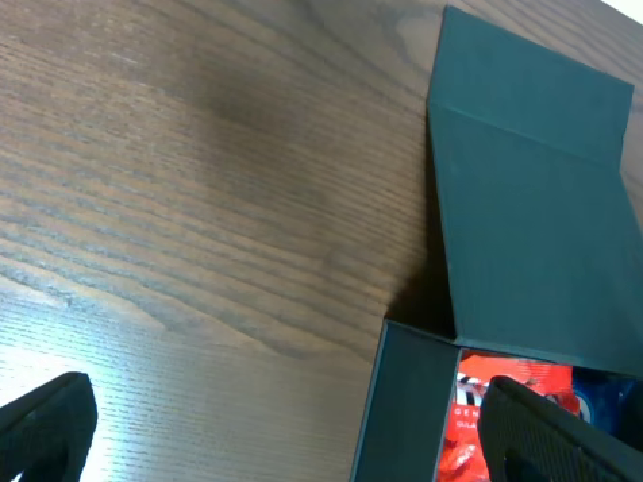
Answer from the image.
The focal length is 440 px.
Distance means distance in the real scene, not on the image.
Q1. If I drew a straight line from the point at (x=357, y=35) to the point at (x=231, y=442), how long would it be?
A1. 294 mm

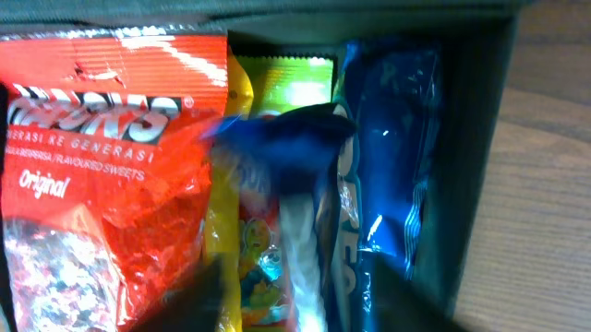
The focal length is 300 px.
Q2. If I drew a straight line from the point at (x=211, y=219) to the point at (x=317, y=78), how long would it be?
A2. 82 mm

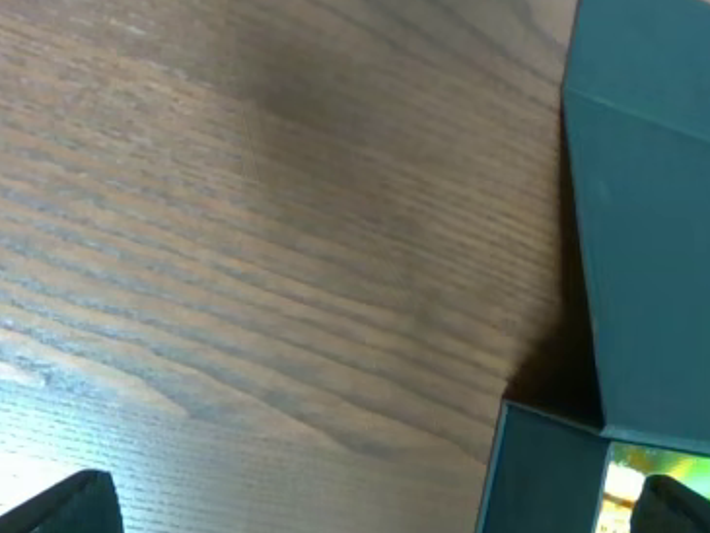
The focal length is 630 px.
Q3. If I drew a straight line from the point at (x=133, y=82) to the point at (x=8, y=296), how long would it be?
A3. 103 mm

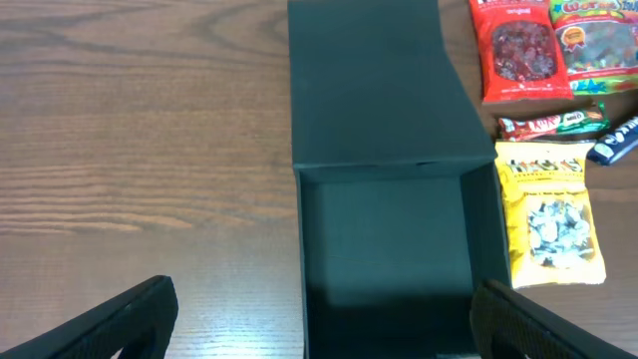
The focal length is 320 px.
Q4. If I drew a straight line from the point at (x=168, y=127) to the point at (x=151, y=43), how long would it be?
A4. 115 mm

